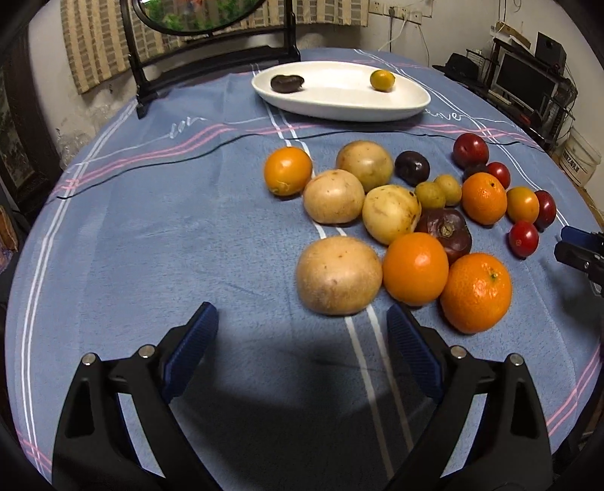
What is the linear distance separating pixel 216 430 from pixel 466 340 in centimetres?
14.6

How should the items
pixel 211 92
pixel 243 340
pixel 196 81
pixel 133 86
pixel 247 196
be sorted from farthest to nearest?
1. pixel 133 86
2. pixel 196 81
3. pixel 211 92
4. pixel 247 196
5. pixel 243 340

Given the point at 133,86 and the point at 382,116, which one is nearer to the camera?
the point at 382,116

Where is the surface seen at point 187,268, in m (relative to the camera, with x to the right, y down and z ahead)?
(-0.074, 0.019, 0.136)

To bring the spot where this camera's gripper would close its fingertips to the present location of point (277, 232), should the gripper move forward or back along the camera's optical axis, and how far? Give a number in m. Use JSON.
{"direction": "forward", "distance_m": 0.021}

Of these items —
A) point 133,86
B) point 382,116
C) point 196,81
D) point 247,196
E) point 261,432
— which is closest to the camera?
point 261,432

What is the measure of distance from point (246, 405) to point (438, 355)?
89mm

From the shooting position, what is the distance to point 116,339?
0.10 meters

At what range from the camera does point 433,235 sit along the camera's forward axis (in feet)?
0.42

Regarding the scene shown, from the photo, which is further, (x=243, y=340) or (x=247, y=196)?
(x=247, y=196)

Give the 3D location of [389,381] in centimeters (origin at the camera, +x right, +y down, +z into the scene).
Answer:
(4.4, 7.1, 9.5)

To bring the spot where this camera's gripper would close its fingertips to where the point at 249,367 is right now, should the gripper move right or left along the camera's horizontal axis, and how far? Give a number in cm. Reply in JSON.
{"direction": "left", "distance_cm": 2.6}

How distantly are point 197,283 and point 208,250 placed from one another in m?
0.02

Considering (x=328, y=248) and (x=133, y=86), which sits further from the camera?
(x=133, y=86)

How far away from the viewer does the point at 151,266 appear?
0.14m

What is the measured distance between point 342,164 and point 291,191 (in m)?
0.04

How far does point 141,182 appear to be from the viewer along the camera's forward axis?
19.0cm

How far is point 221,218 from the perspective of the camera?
16.0 centimetres

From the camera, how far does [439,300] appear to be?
0.369ft

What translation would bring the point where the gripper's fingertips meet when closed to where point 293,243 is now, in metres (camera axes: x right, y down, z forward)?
(-0.005, -0.032, 0.015)

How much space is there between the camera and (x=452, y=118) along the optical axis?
267 millimetres

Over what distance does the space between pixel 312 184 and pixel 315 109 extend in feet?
0.39

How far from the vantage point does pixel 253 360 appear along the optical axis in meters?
0.10

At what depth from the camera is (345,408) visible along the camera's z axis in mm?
88

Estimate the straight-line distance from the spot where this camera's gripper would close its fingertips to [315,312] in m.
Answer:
0.01

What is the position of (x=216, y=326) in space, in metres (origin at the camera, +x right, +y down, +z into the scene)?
(-0.045, 0.046, 0.111)

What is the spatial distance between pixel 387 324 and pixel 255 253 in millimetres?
88
